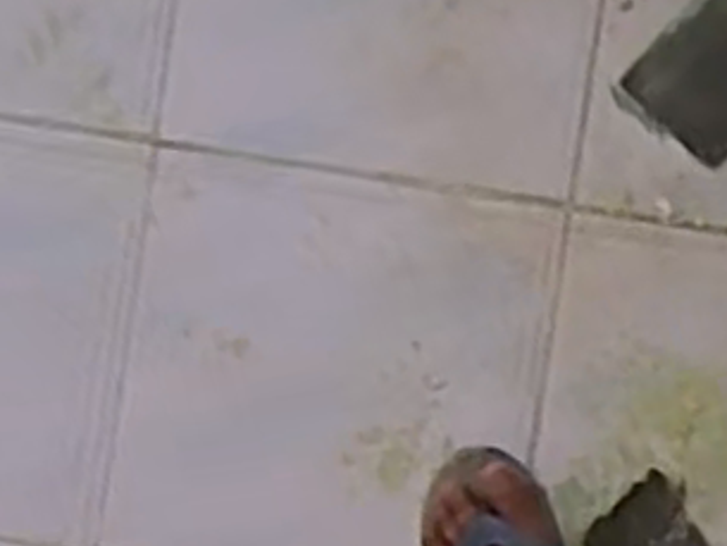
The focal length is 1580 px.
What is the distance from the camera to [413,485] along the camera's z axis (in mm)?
1077

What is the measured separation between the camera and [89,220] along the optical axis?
3.643 feet

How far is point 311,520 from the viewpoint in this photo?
3.594 ft

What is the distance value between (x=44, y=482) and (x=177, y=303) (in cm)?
15.7

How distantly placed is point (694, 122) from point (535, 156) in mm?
108

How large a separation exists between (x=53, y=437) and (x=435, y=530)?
281 millimetres

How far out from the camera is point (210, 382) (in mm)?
1109

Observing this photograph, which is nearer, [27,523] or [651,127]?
[651,127]

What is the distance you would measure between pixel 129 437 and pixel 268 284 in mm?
145

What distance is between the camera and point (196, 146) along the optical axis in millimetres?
1096

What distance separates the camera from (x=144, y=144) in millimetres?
1100

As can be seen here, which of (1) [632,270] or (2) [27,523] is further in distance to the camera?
(2) [27,523]

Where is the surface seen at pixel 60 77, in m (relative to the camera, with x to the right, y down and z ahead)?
(-0.208, -0.135, 1.108)

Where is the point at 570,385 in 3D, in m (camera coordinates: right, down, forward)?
(0.138, 0.075, 1.047)

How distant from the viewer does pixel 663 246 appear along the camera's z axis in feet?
3.36

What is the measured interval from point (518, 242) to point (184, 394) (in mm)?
256

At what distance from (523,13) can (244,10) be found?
192 mm

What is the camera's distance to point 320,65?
1.08m

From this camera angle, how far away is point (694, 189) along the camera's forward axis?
1.02 metres

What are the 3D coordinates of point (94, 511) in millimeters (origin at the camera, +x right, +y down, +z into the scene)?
(-186, 165, 1125)
